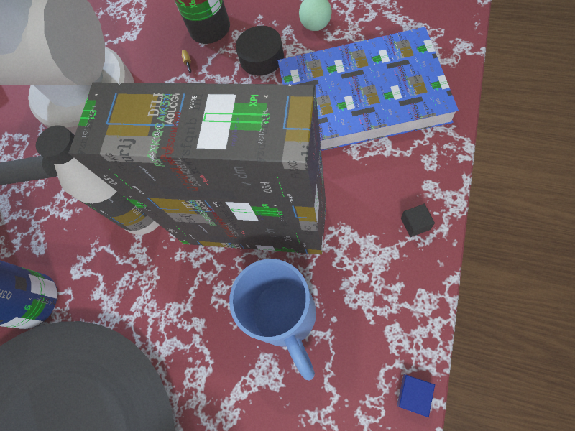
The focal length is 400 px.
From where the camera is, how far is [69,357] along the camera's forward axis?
0.419 m

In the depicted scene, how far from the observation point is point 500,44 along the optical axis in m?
1.371

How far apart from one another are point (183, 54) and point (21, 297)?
0.358 meters

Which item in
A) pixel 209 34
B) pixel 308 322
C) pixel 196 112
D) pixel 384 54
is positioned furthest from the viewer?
pixel 209 34

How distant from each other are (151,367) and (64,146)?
0.730ft

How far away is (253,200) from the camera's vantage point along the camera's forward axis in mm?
307

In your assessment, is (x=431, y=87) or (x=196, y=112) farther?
(x=431, y=87)

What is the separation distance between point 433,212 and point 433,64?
0.181 meters

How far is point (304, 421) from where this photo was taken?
1.245 ft

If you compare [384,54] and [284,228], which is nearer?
[284,228]

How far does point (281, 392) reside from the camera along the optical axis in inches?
15.39

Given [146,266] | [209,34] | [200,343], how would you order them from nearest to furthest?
[200,343] → [146,266] → [209,34]

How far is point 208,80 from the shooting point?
1.768 ft

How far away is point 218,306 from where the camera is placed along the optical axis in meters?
0.429

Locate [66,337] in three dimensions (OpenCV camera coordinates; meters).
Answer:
(-0.232, 0.128, 0.421)

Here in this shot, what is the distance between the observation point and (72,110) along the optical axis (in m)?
0.504

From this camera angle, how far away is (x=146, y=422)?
38.6 centimetres

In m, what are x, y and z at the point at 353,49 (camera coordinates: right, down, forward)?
(0.081, -0.205, 0.496)

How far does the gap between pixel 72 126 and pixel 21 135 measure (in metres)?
0.104

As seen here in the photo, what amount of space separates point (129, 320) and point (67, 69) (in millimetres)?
278

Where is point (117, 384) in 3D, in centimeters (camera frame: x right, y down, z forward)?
(-17.2, 17.1, 40.5)

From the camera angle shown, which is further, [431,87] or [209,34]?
[209,34]

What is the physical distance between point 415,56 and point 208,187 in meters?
0.331
